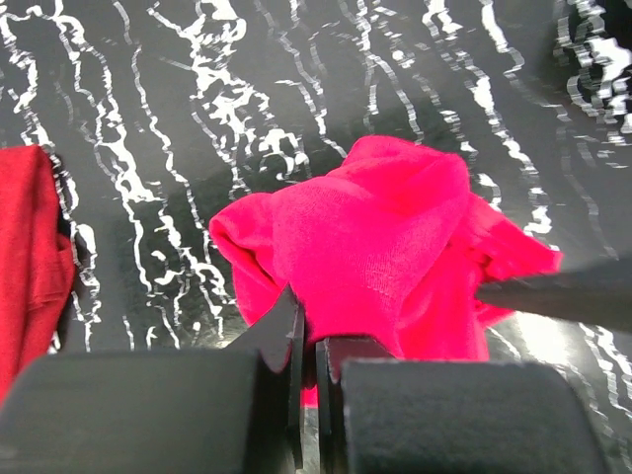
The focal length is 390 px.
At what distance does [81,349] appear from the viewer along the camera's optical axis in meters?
0.317

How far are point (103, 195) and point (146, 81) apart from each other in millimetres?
109

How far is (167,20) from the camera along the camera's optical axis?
0.350m

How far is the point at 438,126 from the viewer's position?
0.341m

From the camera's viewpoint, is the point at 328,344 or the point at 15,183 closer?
the point at 328,344

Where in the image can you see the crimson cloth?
[385,237]

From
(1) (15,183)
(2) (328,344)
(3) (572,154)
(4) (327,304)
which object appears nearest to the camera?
(2) (328,344)

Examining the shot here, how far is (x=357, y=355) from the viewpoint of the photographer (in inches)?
3.09

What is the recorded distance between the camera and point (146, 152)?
33.6 centimetres

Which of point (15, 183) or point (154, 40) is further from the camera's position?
point (154, 40)

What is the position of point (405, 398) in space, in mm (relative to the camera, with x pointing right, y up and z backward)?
(7, -13, -32)

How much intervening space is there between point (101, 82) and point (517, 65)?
378mm

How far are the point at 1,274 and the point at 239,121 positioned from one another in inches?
8.74

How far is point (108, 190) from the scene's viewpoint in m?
0.332

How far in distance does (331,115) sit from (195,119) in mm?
121

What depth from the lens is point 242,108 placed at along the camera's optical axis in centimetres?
34.1

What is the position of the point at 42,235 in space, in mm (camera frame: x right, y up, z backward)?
(-223, 4, -309)

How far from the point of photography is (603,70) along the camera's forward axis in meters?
0.348
